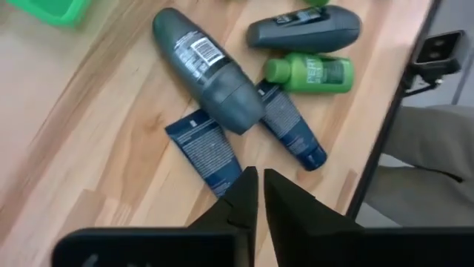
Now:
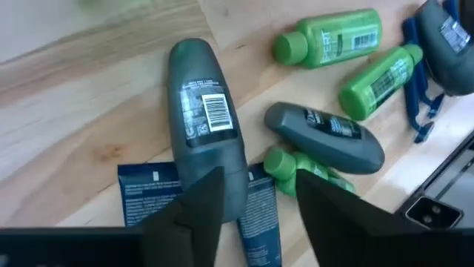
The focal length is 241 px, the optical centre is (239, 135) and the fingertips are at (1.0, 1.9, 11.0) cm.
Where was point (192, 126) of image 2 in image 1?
[195, 69]
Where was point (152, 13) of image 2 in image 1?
[124, 11]
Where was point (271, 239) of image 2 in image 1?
[301, 128]
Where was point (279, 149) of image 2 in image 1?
[272, 59]
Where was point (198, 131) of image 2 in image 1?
[201, 71]
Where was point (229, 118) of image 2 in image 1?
[218, 51]
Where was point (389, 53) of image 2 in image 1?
out of view
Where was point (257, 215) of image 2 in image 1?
[281, 117]
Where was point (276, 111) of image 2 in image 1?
[252, 30]
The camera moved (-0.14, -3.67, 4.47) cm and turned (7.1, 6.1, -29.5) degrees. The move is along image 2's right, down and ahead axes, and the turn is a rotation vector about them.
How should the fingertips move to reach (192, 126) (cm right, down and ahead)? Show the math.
Same point in image 1: (195, 69)
Lens distortion: small
With the camera's turn undone = (195, 69) rotated by (-7.1, -6.1, 29.5) degrees = (201, 79)
Disparity in y = 79 - 126 = -47 px
Pixels from centre = 79 - 135 = -56 px
Depth = (focal length * move down - pixels from centre * move ahead) / disparity = (241 * (-3.67) - (-56) * 4.47) / (-47) = (-884.47 - (-250.32)) / (-47) = -634.15 / (-47) = 13.5 cm
Right of the camera = (x - centre x) * depth / focal length = (192 - 239) * 13.5 / 241 = -2.6 cm
Down from the camera = (y - centre y) * depth / focal length = (126 - 135) * 13.5 / 241 = -0.5 cm
From the fingertips = (right, down, depth) - fingertips = (-2.6, -0.5, 13.5) - (1.0, 1.9, 11.0) = (-3.6, -2.4, 2.5) cm
If I closed now, would that point be between the fingertips? no
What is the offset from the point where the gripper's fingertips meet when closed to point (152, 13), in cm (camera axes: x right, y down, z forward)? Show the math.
Same point in image 1: (124, 11)
Lens distortion: small
With the camera's turn undone = (124, 11) rotated by (-7.1, -6.1, 29.5) degrees = (170, -3)
Disparity in x = 170 - 152 = 18 px
Pixels from centre = 170 - 239 = -69 px
Depth = (focal length * move right - pixels from centre * move ahead) / disparity = (241 * (-0.14) - (-69) * 4.47) / 18 = (-33.74 - (-308.43)) / 18 = 274.69 / 18 = 15.3 cm
Right of the camera = (x - centre x) * depth / focal length = (152 - 239) * 15.3 / 241 = -5.5 cm
Down from the camera = (y - centre y) * depth / focal length = (13 - 135) * 15.3 / 241 = -7.7 cm
From the fingertips = (right, down, depth) - fingertips = (-5.5, -7.7, 15.3) - (1.0, 1.9, 11.0) = (-6.5, -9.6, 4.3) cm
If I closed now, would that point be between the fingertips? no
